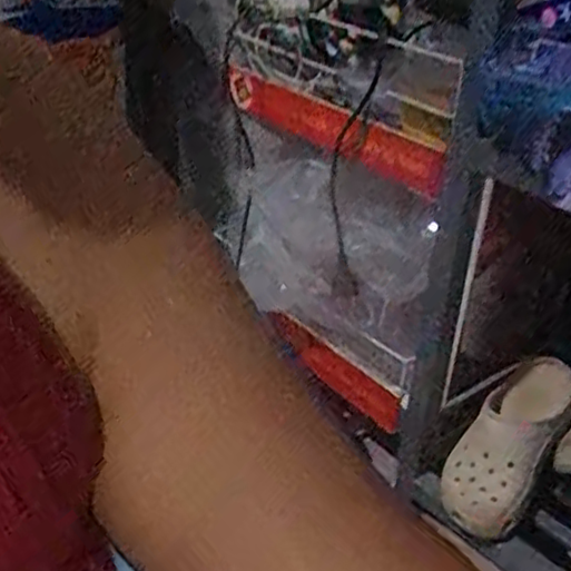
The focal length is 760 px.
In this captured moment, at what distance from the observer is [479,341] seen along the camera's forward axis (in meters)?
1.035

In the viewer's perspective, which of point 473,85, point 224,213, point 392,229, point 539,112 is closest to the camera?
point 539,112

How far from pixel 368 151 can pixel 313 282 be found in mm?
195

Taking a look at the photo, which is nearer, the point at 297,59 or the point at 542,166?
the point at 542,166

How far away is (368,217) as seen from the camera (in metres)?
0.921

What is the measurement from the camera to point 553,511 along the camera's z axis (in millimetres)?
897

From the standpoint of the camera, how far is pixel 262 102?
104.1 cm

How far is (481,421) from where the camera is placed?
0.883 m

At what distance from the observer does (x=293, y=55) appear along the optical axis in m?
1.047

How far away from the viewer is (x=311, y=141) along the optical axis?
98.8 cm

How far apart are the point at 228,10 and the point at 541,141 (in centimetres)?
59.7

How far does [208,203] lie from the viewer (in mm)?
1143

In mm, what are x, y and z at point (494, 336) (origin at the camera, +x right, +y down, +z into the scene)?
(279, 68, 1002)

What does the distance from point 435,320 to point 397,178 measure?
0.568 ft

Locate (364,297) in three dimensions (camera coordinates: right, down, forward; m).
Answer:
(0.099, 0.015, 0.953)

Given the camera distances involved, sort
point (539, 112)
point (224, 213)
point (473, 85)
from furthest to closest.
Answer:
point (224, 213)
point (473, 85)
point (539, 112)

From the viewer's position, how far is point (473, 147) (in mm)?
731

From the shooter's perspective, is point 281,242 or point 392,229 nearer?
point 392,229

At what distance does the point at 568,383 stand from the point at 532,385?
43mm

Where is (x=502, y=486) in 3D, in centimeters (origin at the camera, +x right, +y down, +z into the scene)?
(25.1, 23.3, 86.3)

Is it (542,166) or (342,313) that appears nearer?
(542,166)

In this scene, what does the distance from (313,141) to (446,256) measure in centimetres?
25.4

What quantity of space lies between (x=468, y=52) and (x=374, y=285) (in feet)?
1.034
